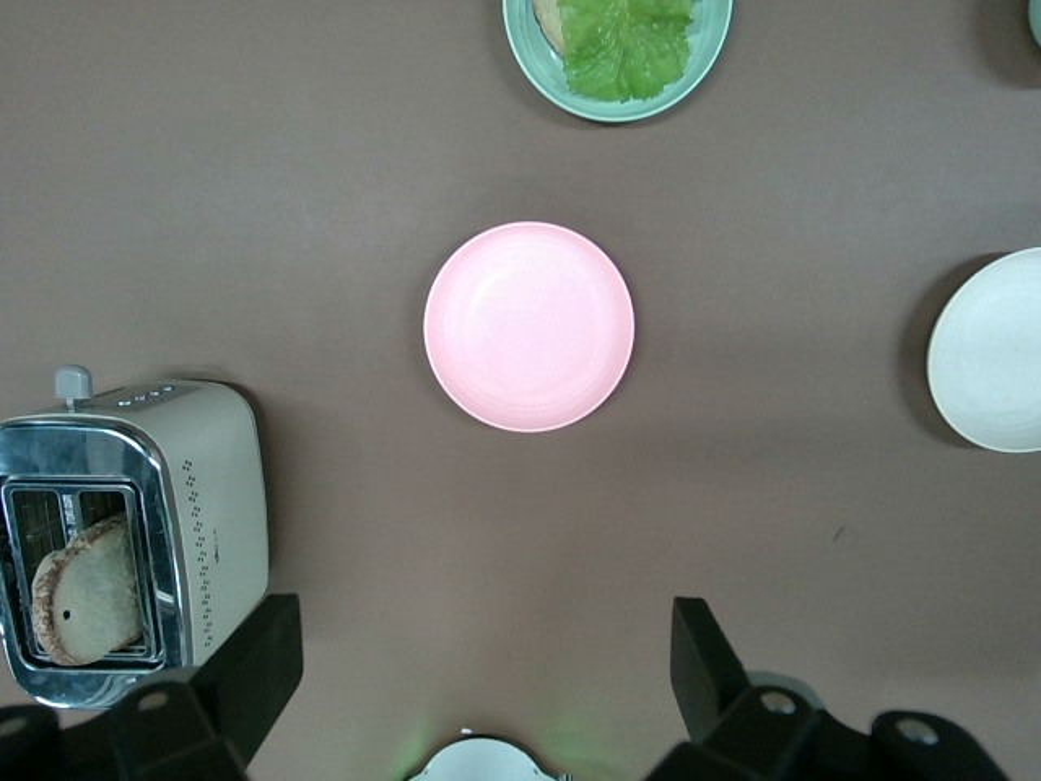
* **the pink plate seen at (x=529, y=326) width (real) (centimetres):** 19.6
